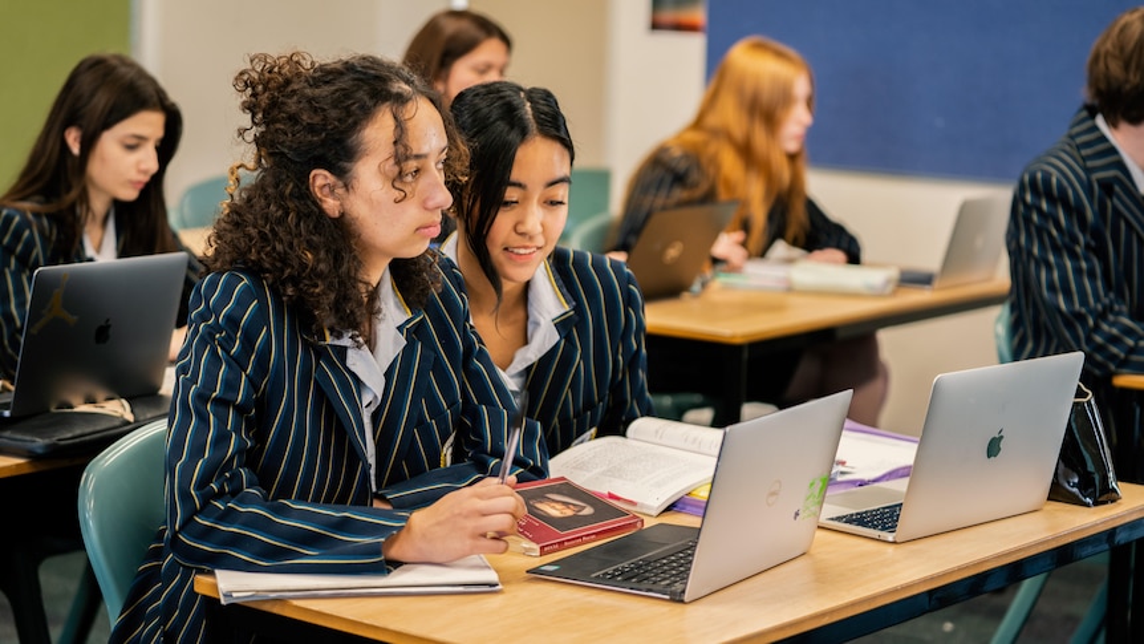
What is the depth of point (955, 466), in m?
2.074
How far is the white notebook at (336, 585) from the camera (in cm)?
174.9
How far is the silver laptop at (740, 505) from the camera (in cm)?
182.3
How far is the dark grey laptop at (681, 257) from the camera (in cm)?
392.8
